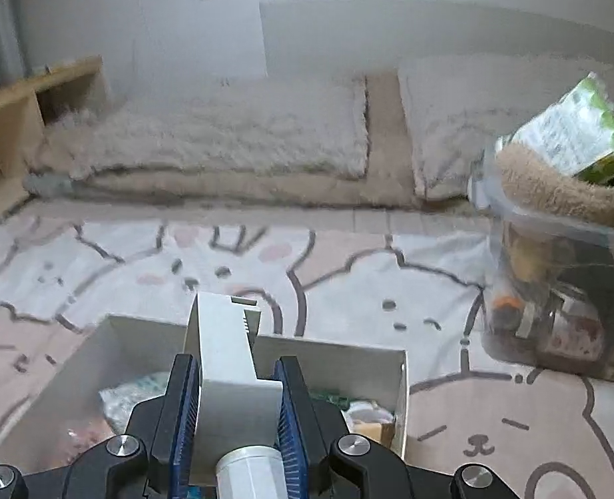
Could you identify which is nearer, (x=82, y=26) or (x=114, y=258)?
(x=114, y=258)

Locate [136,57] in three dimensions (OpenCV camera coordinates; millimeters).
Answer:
(-527, -631, 1142)

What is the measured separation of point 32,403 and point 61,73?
1.070 metres

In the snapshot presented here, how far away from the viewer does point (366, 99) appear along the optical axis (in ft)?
3.229

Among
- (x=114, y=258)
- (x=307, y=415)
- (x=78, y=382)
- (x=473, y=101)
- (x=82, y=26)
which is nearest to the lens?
(x=307, y=415)

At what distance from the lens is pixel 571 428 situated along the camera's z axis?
359 mm

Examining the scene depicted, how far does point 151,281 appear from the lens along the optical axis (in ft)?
2.053

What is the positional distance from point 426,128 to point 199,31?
73.3 centimetres

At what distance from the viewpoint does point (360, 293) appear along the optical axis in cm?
58.0

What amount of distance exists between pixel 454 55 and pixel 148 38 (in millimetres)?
907

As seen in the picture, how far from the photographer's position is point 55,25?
108.2cm

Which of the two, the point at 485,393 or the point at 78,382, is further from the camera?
the point at 485,393

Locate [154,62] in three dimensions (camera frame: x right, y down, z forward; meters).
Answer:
(-0.464, -0.604, 1.146)

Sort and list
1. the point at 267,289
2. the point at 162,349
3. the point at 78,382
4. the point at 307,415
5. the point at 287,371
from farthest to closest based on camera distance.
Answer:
the point at 267,289
the point at 162,349
the point at 78,382
the point at 287,371
the point at 307,415

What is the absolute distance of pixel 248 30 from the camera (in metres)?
1.070

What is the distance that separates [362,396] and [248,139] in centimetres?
62.7

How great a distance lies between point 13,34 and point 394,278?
146.1 centimetres

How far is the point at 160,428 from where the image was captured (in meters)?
0.080

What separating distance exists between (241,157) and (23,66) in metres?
1.024

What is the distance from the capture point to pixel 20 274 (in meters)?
0.624

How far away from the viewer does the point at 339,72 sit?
1.074m

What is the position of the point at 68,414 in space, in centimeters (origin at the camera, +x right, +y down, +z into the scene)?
(-22.6, 16.2, 32.7)

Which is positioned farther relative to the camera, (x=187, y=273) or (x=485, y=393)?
(x=187, y=273)
